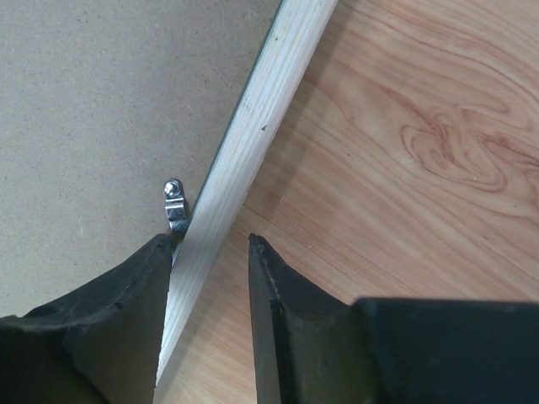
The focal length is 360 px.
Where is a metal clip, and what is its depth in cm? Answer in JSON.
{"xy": [173, 189], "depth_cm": 14.7}
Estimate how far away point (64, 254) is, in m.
0.16
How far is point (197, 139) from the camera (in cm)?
14.1
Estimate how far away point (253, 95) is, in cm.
12.6
